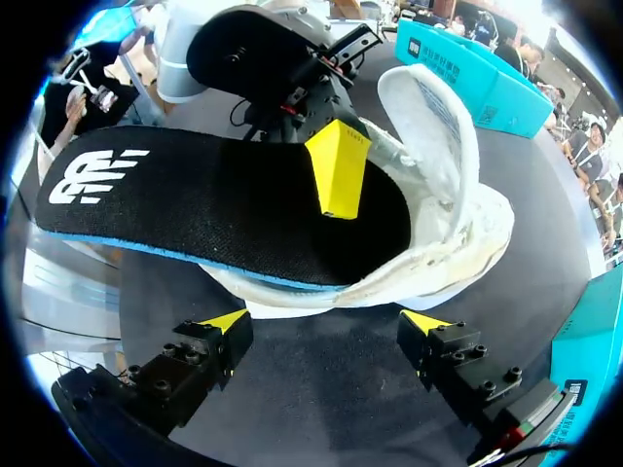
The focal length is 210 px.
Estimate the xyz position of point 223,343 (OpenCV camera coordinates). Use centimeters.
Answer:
(-4.3, 4.4, 7.1)

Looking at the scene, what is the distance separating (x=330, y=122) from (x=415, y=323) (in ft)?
0.345

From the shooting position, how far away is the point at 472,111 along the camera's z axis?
24.9cm

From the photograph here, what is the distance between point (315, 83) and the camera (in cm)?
9.2

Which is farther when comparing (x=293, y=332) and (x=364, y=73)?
(x=364, y=73)

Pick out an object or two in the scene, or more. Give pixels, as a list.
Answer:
- insole [194,205]
- sneaker [437,196]

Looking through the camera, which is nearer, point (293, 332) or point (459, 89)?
point (293, 332)

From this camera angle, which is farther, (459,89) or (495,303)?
(459,89)

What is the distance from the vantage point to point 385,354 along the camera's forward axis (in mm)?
162

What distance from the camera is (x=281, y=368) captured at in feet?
0.528

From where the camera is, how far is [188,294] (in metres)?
0.188

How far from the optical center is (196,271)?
19.7 cm

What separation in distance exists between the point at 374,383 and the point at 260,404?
0.373 feet

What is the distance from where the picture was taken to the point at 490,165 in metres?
0.238

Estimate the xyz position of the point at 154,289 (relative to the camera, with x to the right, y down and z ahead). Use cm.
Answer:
(-22.1, 6.5, 19.0)

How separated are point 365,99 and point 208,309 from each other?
39.0cm

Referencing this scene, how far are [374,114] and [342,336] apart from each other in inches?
12.31

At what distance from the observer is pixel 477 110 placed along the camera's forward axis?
23.8 centimetres
